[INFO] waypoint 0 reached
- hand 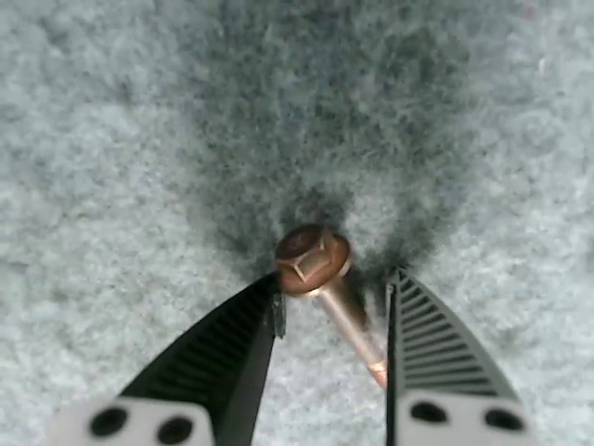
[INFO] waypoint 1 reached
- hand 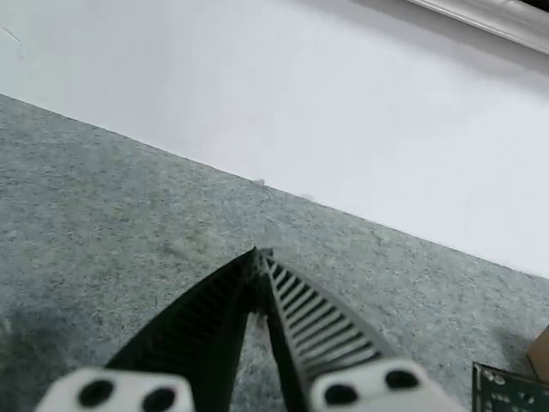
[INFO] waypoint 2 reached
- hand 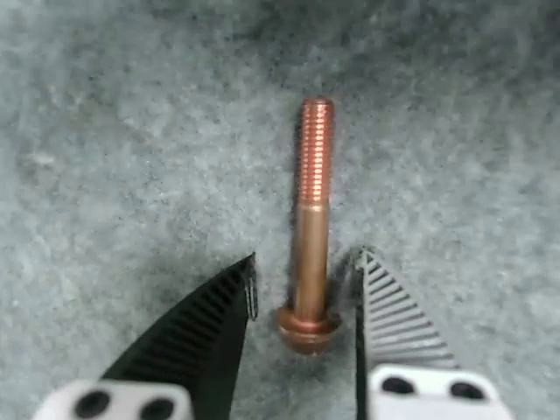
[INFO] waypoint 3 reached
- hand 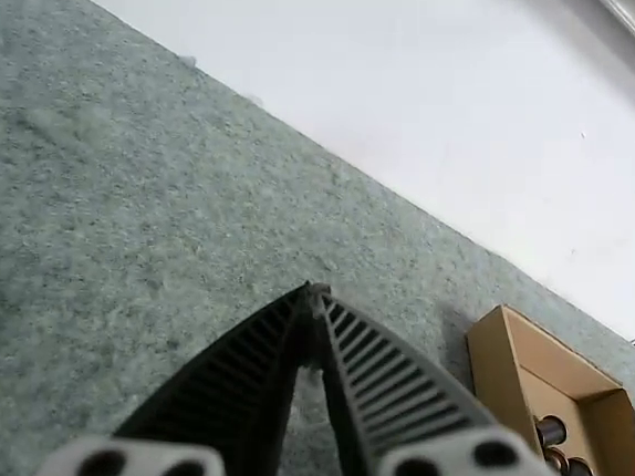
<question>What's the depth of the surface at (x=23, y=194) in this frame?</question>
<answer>Estimated at 245 mm.</answer>
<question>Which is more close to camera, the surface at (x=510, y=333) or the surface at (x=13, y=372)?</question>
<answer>It looks like the surface at (x=13, y=372) is nearer.</answer>
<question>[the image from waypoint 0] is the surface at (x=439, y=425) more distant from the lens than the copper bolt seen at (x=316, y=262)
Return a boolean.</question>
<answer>false</answer>
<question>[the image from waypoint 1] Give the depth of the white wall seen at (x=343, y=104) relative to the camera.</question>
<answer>427 mm.</answer>
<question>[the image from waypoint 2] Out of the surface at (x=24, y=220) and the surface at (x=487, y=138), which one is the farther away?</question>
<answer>The surface at (x=24, y=220) lies farther out.</answer>
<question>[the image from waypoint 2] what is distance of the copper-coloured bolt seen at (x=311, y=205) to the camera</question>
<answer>The camera is 121 mm from the copper-coloured bolt seen at (x=311, y=205).</answer>
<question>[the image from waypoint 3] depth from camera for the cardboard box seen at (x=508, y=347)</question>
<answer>Its depth is about 355 mm.</answer>
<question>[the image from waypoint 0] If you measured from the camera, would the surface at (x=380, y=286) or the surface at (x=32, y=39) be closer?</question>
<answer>The surface at (x=32, y=39), by the look of it.</answer>
